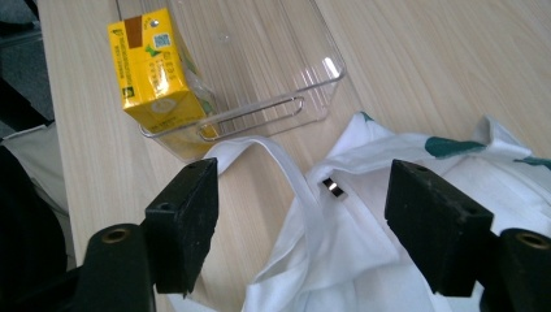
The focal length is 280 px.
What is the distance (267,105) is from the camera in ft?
0.67

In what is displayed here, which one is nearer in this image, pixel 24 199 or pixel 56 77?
pixel 56 77

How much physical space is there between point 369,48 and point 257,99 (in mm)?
135

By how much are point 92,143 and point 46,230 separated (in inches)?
5.90

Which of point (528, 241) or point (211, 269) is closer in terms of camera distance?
point (528, 241)

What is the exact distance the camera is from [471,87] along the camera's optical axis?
0.29 metres

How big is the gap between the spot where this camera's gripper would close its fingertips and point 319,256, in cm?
12.5

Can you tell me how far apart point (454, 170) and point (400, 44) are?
0.513ft

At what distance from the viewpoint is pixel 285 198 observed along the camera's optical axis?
259 millimetres

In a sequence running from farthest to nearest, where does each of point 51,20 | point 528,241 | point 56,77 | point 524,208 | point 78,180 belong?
1. point 51,20
2. point 56,77
3. point 78,180
4. point 524,208
5. point 528,241

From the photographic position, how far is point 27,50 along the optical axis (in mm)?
1063

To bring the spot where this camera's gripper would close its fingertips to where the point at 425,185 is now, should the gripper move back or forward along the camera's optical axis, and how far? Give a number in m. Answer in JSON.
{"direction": "back", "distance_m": 0.033}

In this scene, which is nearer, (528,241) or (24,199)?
(528,241)

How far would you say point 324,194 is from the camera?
230 mm

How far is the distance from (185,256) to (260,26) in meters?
0.30

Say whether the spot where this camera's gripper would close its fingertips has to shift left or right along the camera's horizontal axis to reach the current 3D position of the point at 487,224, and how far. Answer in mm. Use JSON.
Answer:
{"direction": "right", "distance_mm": 40}

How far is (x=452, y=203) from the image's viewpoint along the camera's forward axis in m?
0.07

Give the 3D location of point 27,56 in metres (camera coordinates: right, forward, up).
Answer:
(-0.930, 1.057, 0.374)

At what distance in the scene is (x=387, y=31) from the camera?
313 mm

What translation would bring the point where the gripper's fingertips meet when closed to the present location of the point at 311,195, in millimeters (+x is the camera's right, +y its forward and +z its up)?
(17, 91, -22)

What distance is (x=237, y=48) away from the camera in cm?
30.8

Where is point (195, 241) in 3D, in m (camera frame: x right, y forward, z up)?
(-0.022, 0.076, -0.023)

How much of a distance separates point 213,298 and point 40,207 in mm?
269

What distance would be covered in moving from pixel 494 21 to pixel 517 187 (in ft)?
0.70

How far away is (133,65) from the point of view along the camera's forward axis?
17.0 cm

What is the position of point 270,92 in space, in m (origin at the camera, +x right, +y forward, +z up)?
(-0.004, 0.291, 0.065)

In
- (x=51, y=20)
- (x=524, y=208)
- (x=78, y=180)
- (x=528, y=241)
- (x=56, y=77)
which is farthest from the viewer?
(x=51, y=20)
